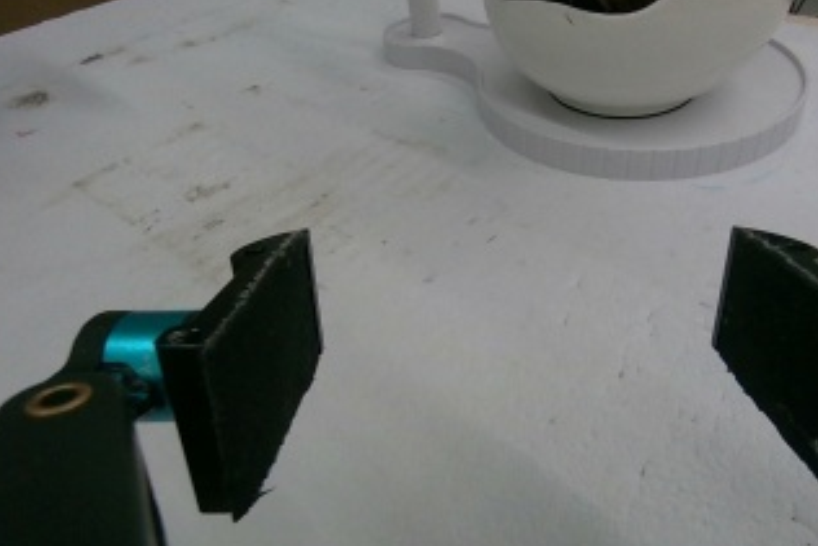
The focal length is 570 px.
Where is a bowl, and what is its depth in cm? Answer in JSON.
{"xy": [625, 65], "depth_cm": 22.5}
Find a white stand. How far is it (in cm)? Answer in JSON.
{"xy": [726, 130], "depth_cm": 25.1}
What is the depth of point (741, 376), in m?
0.102
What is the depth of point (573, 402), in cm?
17.0
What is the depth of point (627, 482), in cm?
15.0
